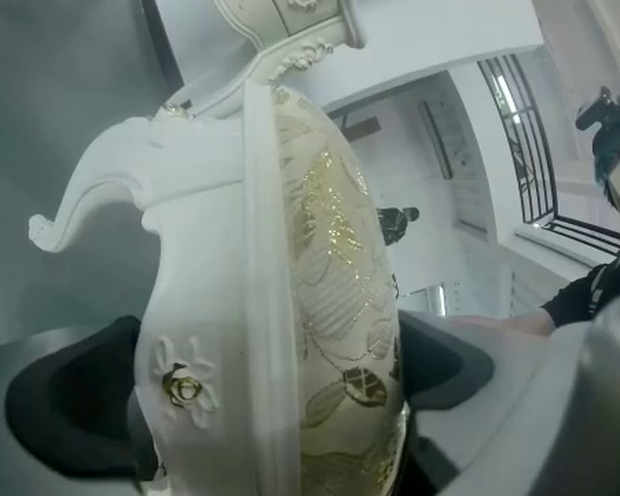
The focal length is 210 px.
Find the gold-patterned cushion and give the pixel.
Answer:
(351, 285)

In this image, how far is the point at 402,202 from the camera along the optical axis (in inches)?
148.22

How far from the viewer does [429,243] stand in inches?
160.07

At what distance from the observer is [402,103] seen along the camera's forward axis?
3070 mm

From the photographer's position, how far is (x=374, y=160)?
11.479 ft

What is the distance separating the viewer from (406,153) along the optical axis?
11.204 feet

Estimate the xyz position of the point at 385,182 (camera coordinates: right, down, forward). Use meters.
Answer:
(1.391, -1.153, 3.633)

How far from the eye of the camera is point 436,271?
14.104 ft

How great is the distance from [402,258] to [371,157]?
2073 millimetres

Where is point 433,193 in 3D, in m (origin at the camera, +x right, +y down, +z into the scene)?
(2.349, -0.961, 3.673)

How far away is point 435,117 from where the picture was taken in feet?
9.296

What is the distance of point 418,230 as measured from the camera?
156.07 inches

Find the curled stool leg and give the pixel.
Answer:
(84,195)
